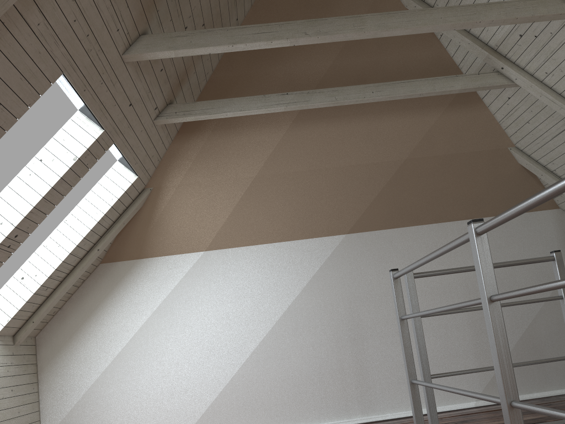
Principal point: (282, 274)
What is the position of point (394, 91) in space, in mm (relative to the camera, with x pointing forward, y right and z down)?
(2735, 633, -1035)

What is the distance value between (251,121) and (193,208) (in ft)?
2.25

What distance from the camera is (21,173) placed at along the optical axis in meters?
2.28

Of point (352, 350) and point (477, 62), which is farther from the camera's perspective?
point (352, 350)

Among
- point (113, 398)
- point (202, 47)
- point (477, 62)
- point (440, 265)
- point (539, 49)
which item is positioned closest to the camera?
point (202, 47)

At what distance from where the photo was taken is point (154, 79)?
7.85 feet

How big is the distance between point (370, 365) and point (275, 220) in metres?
1.19

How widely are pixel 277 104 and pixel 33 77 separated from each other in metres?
1.32

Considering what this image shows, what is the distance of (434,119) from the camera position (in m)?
3.14

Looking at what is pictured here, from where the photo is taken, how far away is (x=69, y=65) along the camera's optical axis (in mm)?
1842

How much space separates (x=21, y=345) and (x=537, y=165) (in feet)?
11.7

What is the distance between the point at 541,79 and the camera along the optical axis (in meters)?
2.69

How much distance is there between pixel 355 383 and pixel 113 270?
183 centimetres

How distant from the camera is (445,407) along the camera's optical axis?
3.28m

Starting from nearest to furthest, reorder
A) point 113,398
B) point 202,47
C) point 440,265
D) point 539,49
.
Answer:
point 202,47 < point 539,49 < point 113,398 < point 440,265

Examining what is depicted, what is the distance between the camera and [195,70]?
2.67 m

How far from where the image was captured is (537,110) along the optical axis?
289cm

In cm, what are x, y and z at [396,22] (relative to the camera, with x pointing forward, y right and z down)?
(213, 50, -111)

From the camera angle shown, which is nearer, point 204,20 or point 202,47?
point 202,47

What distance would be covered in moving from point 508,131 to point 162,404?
292 centimetres

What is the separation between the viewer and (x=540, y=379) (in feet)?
11.0

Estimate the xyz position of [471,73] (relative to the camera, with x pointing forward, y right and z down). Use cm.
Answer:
(277, 108, -115)
